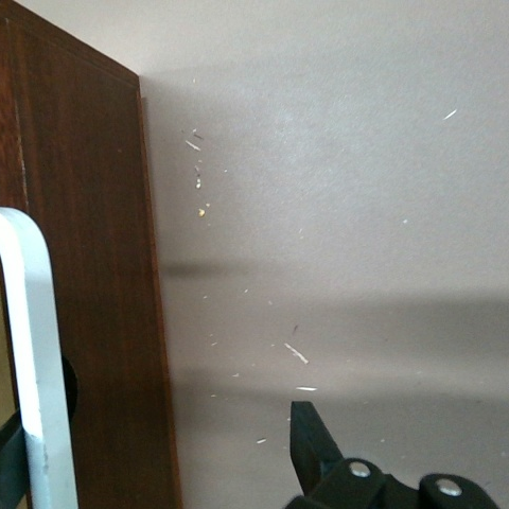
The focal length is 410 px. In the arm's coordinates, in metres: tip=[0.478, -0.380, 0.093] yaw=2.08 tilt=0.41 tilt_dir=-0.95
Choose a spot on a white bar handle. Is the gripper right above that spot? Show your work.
White bar handle: at (18, 239)
Where the gripper would land: (245, 337)
Gap right in the picture ≈ -0.028 m
Gap up in the picture ≈ 0.074 m
Picture right, in the arm's axes = (cos(yaw), sin(yaw)) = (cos(2.08), sin(2.08)) = (-0.487, 0.873)
Picture up, in the arm's axes = (-sin(yaw), cos(yaw)) = (-0.873, -0.487)
Move = gap right × picture right + gap up × picture up = -0.028 × (-0.487, 0.873) + 0.074 × (-0.873, -0.487) = (-0.051, -0.060) m
New position = tip + move = (0.478, -0.380) + (-0.051, -0.060) = (0.427, -0.440) m
Length of the move = √((-0.051)² + (-0.060)²) = 0.079 m
Lined up (within 0.02 m)? 0.079 ≥ 0.02, so no
